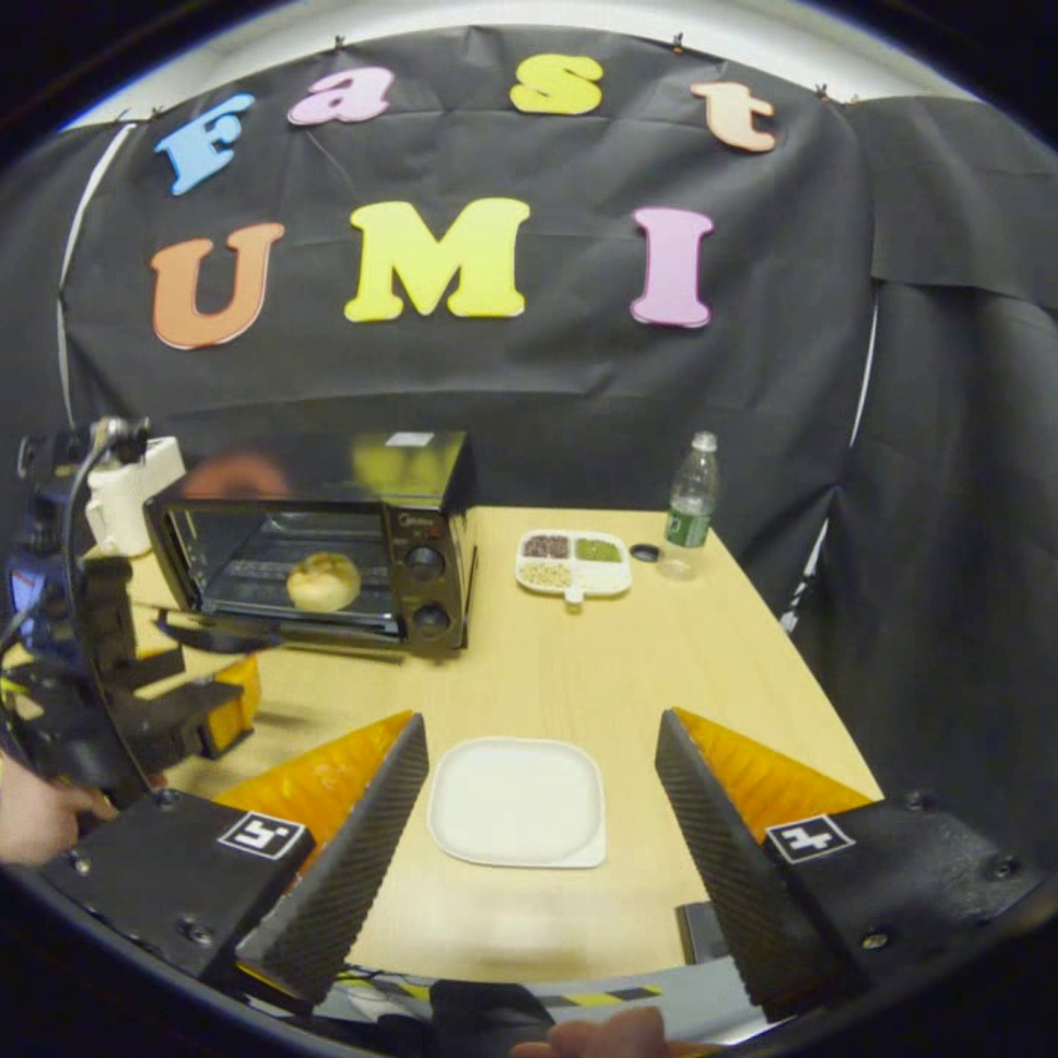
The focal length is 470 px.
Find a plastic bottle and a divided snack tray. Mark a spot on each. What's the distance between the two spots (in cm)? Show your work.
Plastic bottle: at (692, 490), depth ~ 59.0 cm
Divided snack tray: at (569, 563), depth ~ 64.1 cm
Difference across the image ~ 19.3 cm
Depth difference = 64.1 - 59.0 = 5.1 cm
Straight-line distance = sqrt(difference across the image**2 + depth difference**2) = sqrt(19.3**2 + 5.1**2) = 20.0 cm
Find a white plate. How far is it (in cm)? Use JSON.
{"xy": [516, 798], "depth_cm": 33.4}
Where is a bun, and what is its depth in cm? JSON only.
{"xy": [326, 582], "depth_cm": 50.4}
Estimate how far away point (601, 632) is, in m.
0.54
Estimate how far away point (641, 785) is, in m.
0.35
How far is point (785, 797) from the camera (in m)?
0.08
